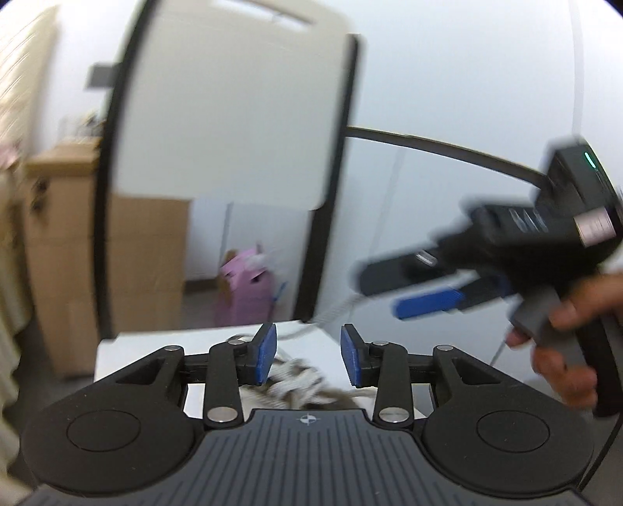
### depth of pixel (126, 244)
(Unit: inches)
Estimated at 22.1 inches.

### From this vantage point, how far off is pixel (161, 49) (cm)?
I'd say 24.5 centimetres.

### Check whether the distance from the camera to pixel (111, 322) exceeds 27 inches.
No

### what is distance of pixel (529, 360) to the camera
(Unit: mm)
I'd estimate 381 millimetres.

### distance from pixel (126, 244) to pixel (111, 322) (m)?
It comes to 0.312 metres.

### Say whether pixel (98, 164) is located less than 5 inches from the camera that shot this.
No

